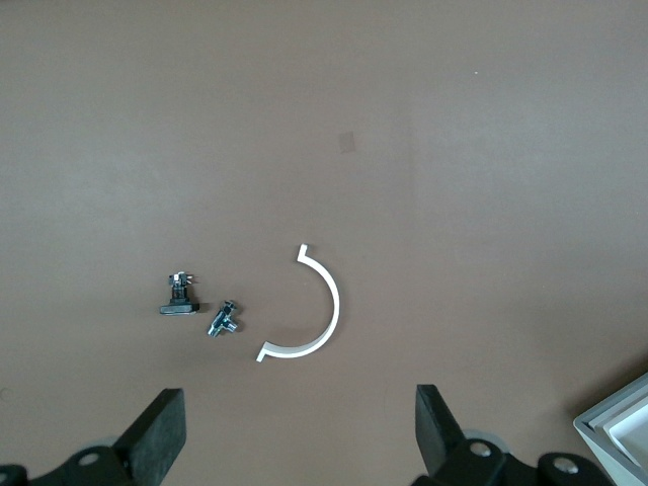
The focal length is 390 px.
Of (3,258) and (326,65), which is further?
(3,258)

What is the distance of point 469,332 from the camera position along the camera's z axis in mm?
610

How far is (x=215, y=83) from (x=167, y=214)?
20.9 centimetres

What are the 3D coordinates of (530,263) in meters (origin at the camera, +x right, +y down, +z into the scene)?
(0.310, 0.025, 0.597)

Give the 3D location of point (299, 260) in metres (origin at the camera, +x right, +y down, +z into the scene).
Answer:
(-0.042, 0.020, 0.589)

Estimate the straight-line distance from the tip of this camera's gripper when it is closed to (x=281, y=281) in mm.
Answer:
448

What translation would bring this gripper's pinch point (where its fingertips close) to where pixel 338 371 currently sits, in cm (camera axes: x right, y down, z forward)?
(2.9, 13.4, 45.7)

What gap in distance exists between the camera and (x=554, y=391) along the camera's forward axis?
616mm

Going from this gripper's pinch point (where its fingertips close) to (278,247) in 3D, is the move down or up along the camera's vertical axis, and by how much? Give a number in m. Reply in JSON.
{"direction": "up", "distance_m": 0.062}

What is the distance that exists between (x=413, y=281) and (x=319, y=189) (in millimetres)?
202

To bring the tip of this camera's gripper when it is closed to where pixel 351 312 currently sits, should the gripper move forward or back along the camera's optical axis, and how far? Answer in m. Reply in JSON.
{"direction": "forward", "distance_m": 0.447}

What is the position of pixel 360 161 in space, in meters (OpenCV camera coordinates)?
(0.051, -0.128, 0.587)

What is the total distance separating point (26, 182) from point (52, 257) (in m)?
0.121

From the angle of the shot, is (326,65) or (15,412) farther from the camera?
(15,412)

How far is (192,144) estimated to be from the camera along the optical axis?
0.590m

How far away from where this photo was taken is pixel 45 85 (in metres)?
0.586

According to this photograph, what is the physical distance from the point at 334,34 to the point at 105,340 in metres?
0.590

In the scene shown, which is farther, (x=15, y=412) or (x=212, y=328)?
(x=15, y=412)

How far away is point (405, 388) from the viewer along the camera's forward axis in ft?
2.040

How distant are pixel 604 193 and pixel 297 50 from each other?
506 millimetres

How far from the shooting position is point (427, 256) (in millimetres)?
599

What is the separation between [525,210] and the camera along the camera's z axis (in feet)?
1.932

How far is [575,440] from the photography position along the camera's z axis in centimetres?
62.3

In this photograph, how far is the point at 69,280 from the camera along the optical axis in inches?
24.25

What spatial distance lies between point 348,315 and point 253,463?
29.4cm
